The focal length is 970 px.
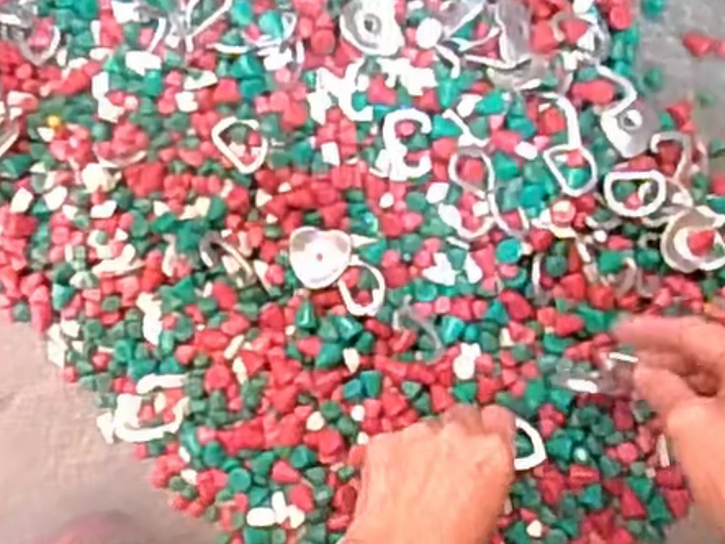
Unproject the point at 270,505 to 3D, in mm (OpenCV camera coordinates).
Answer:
(-53, 134, 557)

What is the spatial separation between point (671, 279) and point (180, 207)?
0.943ft

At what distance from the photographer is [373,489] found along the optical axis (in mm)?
475

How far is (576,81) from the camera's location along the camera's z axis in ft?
1.909

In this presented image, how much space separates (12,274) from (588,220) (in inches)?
13.49

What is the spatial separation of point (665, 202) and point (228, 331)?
0.865 feet

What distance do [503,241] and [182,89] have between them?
203 millimetres

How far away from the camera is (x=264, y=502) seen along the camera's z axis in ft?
1.829

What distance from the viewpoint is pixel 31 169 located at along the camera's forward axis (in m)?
0.561

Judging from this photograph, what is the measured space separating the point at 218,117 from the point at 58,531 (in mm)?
258

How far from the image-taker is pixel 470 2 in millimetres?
550

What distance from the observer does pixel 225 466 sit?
563 millimetres

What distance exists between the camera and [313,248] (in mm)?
558

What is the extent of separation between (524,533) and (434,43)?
28.0 cm

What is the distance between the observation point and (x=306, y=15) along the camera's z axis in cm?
53.1

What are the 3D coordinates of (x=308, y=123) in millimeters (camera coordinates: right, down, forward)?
(-31, -85, 549)

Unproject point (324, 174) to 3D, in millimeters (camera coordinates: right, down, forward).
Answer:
(-22, -56, 557)

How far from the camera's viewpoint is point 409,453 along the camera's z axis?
18.88 inches
